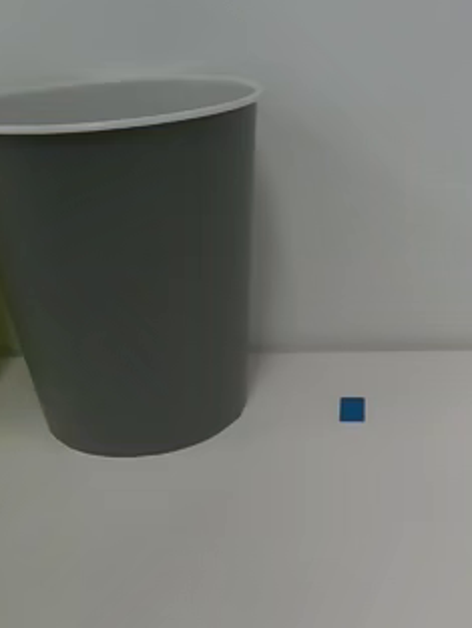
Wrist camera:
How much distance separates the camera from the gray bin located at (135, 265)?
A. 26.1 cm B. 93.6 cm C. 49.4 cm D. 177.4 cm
C
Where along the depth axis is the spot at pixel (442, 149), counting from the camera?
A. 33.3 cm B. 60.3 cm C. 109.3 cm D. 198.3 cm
B
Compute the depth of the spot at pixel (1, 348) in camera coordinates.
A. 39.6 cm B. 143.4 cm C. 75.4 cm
C
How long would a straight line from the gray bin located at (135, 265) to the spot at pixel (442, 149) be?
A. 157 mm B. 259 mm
B
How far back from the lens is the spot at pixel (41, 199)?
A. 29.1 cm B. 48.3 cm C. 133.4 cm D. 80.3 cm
B
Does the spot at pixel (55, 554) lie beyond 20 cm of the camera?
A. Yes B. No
A
